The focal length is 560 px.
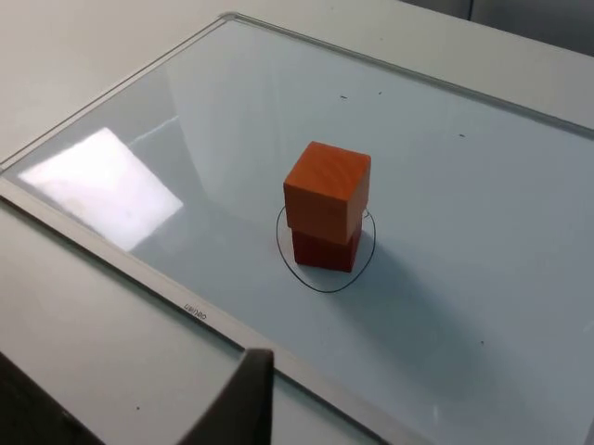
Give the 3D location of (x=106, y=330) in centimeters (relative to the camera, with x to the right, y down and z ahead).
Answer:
(-15.1, 7.3, 45.2)

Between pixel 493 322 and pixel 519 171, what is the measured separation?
0.583 feet

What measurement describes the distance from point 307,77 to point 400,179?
0.665ft

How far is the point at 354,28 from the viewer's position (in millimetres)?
749

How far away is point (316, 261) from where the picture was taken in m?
0.467

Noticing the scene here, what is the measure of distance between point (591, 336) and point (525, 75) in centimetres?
35.4

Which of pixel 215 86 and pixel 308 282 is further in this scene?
pixel 215 86

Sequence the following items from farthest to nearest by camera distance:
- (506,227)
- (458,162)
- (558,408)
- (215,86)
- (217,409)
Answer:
(215,86) → (458,162) → (506,227) → (558,408) → (217,409)

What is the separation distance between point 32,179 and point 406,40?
0.472 metres

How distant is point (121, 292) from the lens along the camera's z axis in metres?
0.476

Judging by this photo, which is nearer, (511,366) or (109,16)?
(511,366)

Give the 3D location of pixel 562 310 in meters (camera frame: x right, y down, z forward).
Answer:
(0.204, 0.055, 0.438)

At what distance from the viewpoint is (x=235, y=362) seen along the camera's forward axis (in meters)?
0.426

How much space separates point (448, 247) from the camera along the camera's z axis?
1.583 ft

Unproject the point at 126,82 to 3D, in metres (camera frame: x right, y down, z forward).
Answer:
(-0.200, -0.185, 0.673)

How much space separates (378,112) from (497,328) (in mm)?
282

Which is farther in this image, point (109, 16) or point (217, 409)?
point (109, 16)

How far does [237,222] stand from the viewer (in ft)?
1.687

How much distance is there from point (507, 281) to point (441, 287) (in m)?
0.053

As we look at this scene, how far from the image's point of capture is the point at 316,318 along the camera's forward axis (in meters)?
0.443

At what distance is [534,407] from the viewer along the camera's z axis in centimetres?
38.8

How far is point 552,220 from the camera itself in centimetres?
49.8

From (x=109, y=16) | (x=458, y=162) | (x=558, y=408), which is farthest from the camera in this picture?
(x=109, y=16)
